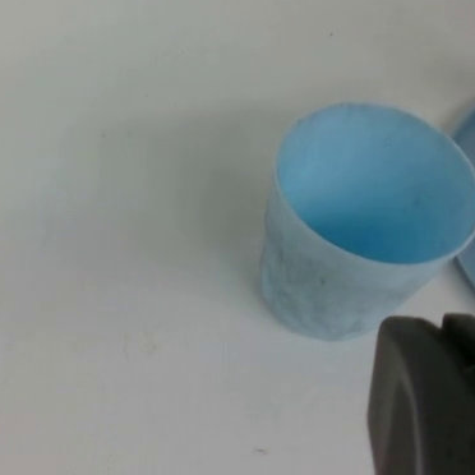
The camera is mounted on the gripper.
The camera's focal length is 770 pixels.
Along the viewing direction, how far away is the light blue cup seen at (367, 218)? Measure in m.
About 0.356 meters
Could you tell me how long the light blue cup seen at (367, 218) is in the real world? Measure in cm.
About 10.9 centimeters
